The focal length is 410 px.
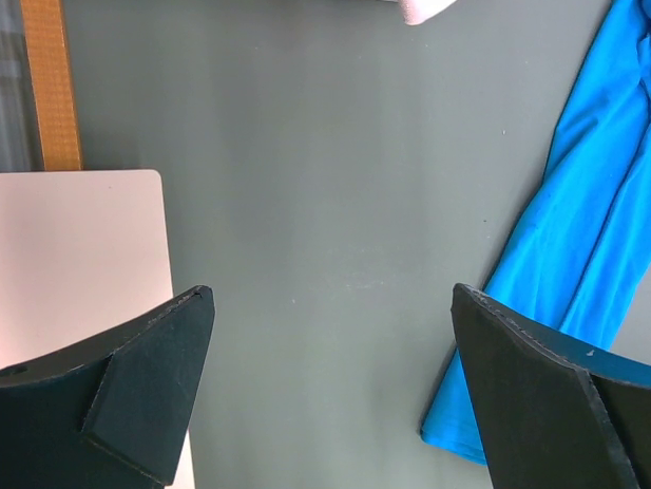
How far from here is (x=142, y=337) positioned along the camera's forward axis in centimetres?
9.7

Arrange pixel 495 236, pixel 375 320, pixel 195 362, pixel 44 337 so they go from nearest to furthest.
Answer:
pixel 195 362 → pixel 44 337 → pixel 375 320 → pixel 495 236

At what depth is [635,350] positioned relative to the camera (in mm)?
469

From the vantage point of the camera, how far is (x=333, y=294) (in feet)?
1.111

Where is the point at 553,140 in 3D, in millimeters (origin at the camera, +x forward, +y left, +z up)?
(404, -226, 103)

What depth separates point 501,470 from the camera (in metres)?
0.106

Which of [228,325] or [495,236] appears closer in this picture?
[228,325]

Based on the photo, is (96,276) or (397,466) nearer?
(96,276)

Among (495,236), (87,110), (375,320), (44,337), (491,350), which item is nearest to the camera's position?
(491,350)

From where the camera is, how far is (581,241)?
1.358 ft

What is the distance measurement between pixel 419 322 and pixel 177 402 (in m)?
0.282

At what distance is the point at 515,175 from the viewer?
1.286 feet

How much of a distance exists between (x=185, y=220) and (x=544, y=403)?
0.263 m

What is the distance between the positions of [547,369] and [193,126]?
0.906 feet

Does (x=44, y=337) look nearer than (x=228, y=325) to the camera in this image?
Yes

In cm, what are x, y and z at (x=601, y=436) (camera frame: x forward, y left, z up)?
(6.6, -4.5, -3.1)

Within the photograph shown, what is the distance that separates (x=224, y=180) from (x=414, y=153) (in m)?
0.162

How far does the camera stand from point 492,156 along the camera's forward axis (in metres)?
0.382

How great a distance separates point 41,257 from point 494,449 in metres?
0.256

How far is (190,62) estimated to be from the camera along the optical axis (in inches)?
11.43

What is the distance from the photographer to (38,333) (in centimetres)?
24.4

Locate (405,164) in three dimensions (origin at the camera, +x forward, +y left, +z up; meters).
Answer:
(0.352, -0.069, 0.069)

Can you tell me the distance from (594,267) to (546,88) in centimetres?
18.8
